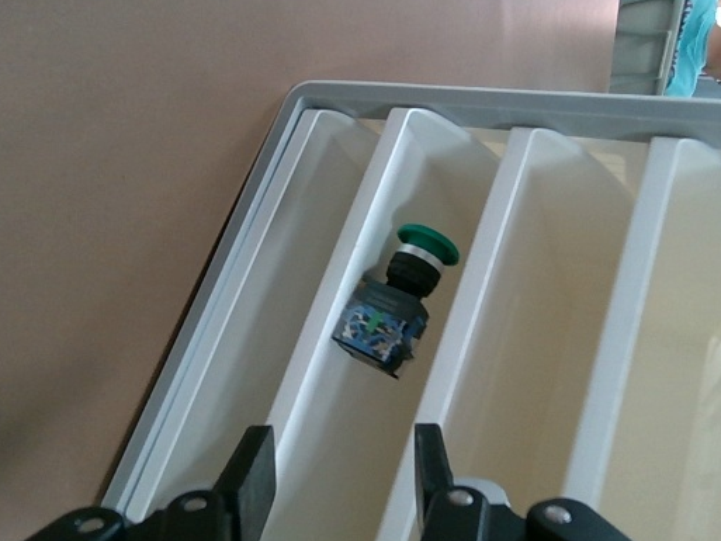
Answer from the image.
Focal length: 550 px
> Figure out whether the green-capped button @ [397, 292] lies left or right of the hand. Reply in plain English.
It's right for the green-capped button @ [397, 292].
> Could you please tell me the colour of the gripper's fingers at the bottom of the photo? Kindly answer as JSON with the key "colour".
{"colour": "black"}
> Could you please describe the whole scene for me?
The photo looks down at a pale container with a grey rim, split by dividers into long, narrow compartments. One compartment holds a push button with a mushroom-shaped cap and a patterned body, while the other visible compartments look empty. Two gripper fingers reach in from the bottom edge, and a plain brownish surface fills the left side.
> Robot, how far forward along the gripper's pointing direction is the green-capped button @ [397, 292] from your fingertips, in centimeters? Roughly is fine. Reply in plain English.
12cm or so.
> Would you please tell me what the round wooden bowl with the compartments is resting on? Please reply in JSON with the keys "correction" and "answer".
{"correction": "There is no round wooden bowl; the container with compartments is a straight-sided, pale bin with a grey rim.", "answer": "It appears to be on or beside a plain brownish surface."}
